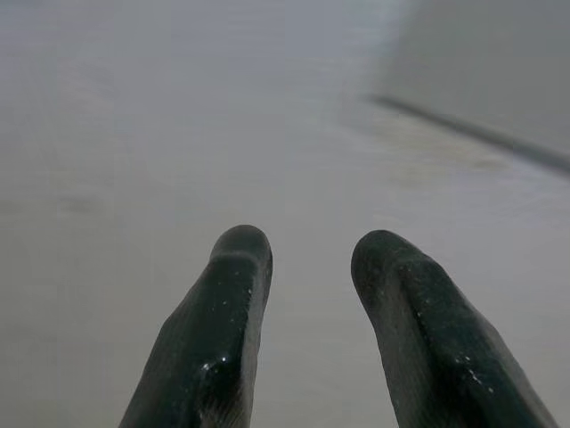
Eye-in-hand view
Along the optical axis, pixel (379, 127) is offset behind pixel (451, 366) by 17.5 centimetres.
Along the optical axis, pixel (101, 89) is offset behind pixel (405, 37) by 4.4 centimetres.
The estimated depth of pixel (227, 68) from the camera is 22.7 centimetres.
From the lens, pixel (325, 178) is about 25.5 centimetres away.
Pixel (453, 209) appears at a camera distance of 25.2 centimetres.
